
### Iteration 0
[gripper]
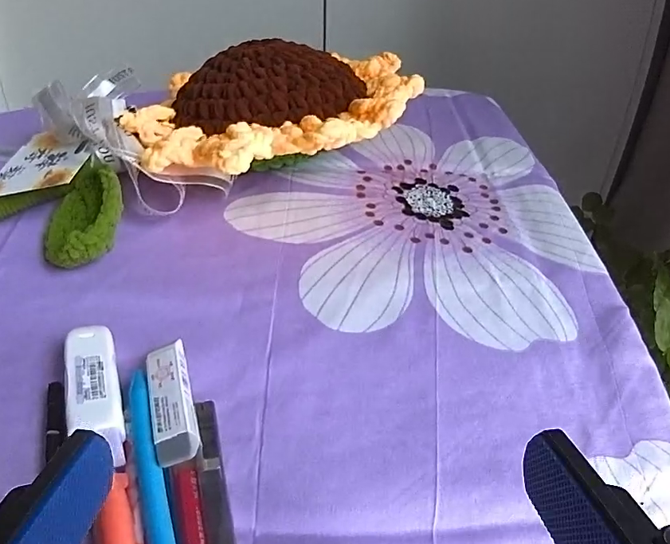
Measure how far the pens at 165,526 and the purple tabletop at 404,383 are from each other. approx 0.122 m

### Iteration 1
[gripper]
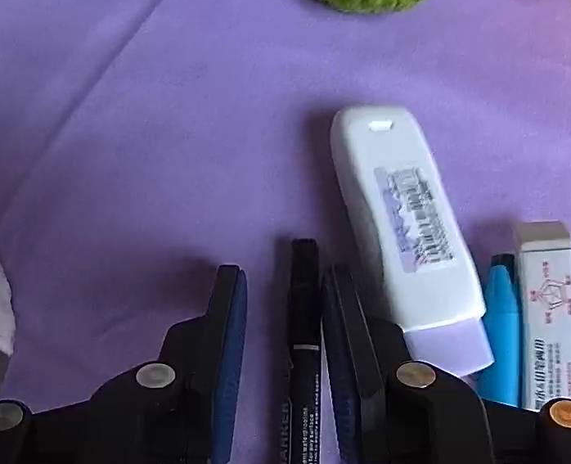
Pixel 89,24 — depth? Roughly 0.176 m from the viewpoint.
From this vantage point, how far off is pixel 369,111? Close to 0.137 m.
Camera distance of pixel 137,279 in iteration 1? 0.138 m.
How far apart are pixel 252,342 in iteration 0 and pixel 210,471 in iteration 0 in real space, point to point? I'd say 0.075 m.
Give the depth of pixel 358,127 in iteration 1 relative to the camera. It's about 0.134 m away.
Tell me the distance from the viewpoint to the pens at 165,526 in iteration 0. 0.152 m from the camera.
